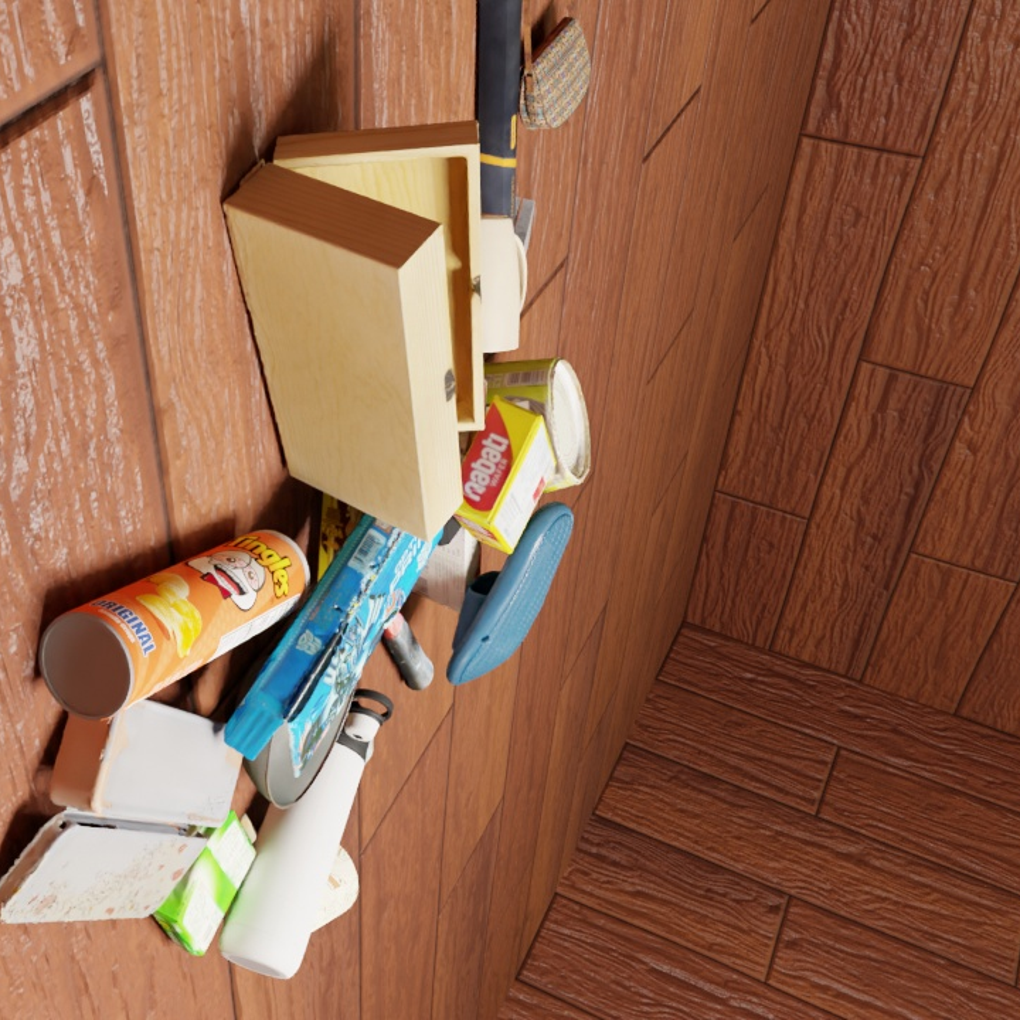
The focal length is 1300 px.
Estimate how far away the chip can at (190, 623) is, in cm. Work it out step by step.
Edge pixels: (44, 684), (303, 550)
True span across the view: about 17.8 cm
Span in pixels = sqrt((303 - 44)^2 + (684 - 550)^2) = 292 px
Depth = focal length * true span / span in pixels = 1300 * 17.8 / 292 = 79.2 cm
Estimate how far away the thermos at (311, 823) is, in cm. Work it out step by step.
Edge pixels: (362, 690), (254, 973)
True span across the view: about 25.0 cm
Span in pixels = sqrt((362 - 254)^2 + (973 - 690)^2) = 303 px
Depth = focal length * true span / span in pixels = 1300 * 25.0 / 303 = 107.3 cm
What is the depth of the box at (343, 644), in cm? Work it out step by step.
Edge pixels: (382, 522), (250, 761)
True span across the view: about 19.2 cm
Span in pixels = sqrt((382 - 250)^2 + (761 - 522)^2) = 273 px
Depth = focal length * true span / span in pixels = 1300 * 19.2 / 273 = 91.4 cm
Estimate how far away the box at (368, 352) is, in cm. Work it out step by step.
Edge pixels: (411, 126), (419, 536)
True span across the view: about 26.4 cm
Span in pixels = sqrt((419 - 411)^2 + (536 - 126)^2) = 410 px
Depth = focal length * true span / span in pixels = 1300 * 26.4 / 410 = 83.7 cm
